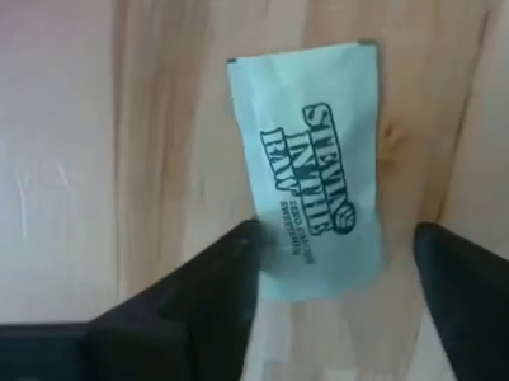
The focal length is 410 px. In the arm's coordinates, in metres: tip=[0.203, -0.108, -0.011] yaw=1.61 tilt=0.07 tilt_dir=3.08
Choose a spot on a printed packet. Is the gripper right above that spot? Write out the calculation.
Printed packet: pixel (306, 183)
Where the gripper would land: (340, 239)
Gap right in the image ≈ -0.009 m
Gap up in the image ≈ 0.018 m
Image right, in the arm's axes = (cos(yaw), sin(yaw)) = (cos(1.61), sin(1.61)) = (-0.039, 0.999)
Image up, in the arm's axes = (-sin(yaw), cos(yaw)) = (-0.999, -0.039)
Move = gap right × image right + gap up × image up = -0.009 × (-0.039, 0.999) + 0.018 × (-0.999, -0.039) = (-0.018, -0.010) m
Target = tip + move = (0.203, -0.108) + (-0.018, -0.010) = (0.185, -0.118) m
Distance to move = √((-0.018)² + (-0.010)²) = 0.021 m
Lined up (within 0.02 m)? 0.021 ≥ 0.02, so no
